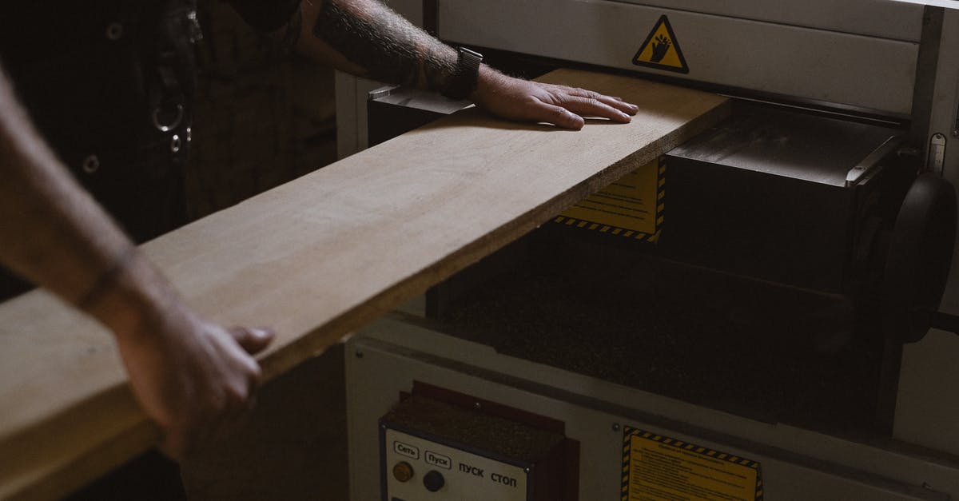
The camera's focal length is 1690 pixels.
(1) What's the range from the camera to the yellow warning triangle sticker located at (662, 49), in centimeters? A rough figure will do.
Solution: Roughly 212 cm.
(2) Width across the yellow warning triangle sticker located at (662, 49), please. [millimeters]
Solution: Looks like 61 mm.
